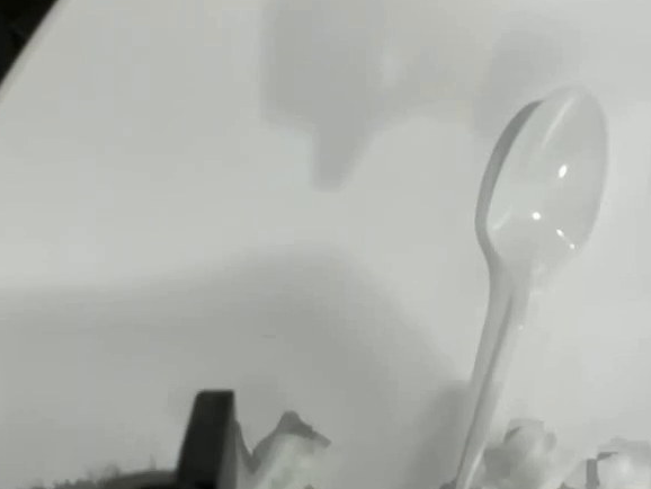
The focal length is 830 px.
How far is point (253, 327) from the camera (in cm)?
24.3
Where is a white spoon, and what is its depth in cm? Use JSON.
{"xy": [542, 188], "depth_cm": 23.3}
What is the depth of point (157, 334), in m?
0.24
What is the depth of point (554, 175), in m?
0.23
